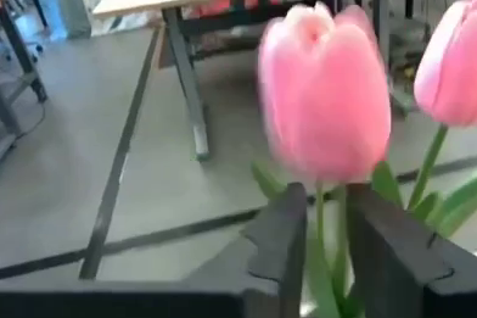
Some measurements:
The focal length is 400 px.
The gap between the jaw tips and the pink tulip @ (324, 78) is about 3.7 cm.
